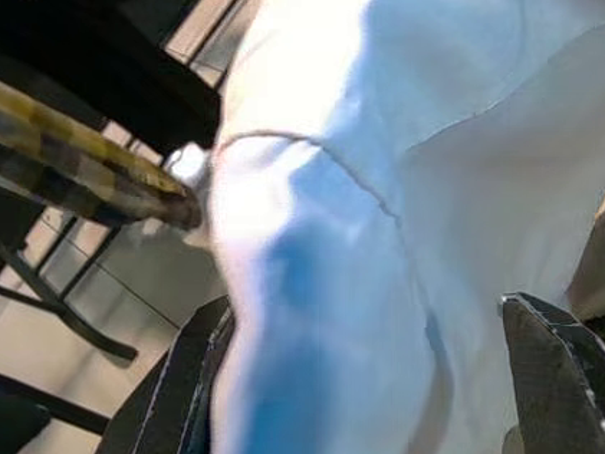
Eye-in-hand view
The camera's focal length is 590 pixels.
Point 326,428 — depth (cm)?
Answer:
7.7 centimeters
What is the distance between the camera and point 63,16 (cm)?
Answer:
86.1 centimeters
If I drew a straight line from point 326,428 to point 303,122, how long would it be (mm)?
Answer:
42 millimeters
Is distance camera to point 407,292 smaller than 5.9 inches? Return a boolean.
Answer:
true
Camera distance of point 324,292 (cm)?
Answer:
7.5 centimeters
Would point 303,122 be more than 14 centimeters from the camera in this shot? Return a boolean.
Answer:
false
